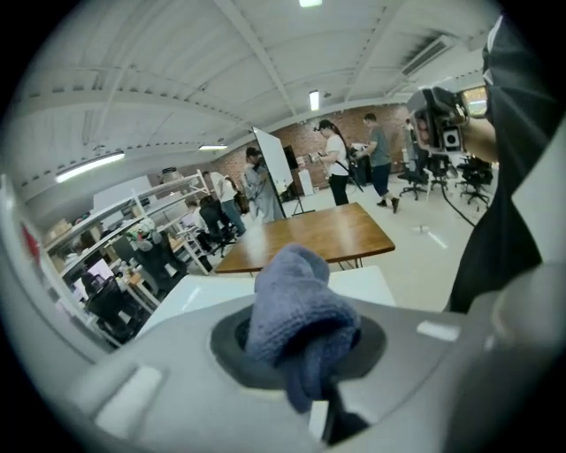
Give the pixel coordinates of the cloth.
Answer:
(295, 314)

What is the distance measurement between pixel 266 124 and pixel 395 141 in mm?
4141

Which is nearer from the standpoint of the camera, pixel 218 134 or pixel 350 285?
pixel 350 285

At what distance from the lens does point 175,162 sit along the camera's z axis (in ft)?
9.665

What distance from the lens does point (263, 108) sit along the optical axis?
2.756m

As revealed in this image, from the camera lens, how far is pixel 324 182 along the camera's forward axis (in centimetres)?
414.3

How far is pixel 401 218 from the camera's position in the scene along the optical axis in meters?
1.596

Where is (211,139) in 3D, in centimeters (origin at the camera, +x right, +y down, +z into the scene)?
(-241.0, -270.8, 342.1)

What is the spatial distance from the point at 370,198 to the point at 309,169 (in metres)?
2.235

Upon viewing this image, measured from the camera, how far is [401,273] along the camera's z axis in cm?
94.5

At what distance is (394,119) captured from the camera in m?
2.754

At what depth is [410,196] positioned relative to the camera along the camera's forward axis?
2.000m

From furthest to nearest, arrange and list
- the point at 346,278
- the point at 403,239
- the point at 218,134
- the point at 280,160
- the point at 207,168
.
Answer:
the point at 207,168
the point at 218,134
the point at 280,160
the point at 403,239
the point at 346,278

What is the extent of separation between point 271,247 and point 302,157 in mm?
3736

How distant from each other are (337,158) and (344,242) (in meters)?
1.200

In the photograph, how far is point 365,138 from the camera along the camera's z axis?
327.7 cm

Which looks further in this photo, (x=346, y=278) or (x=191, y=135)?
(x=191, y=135)

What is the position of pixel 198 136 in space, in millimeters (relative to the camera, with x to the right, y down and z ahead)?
(-2479, -2447, 2857)
